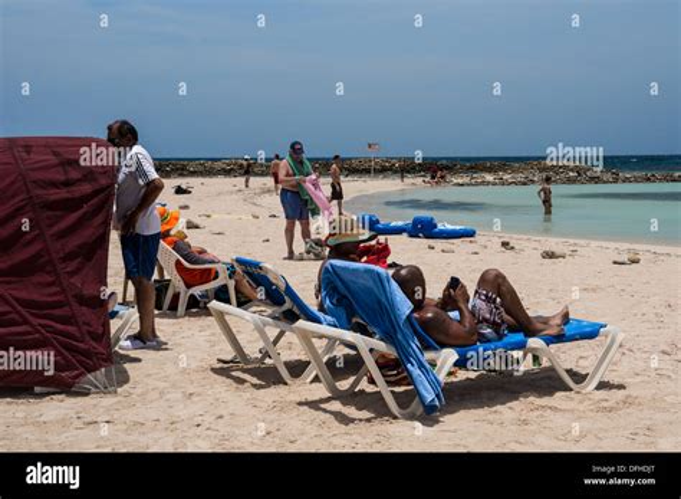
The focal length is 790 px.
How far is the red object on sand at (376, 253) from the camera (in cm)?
612.9
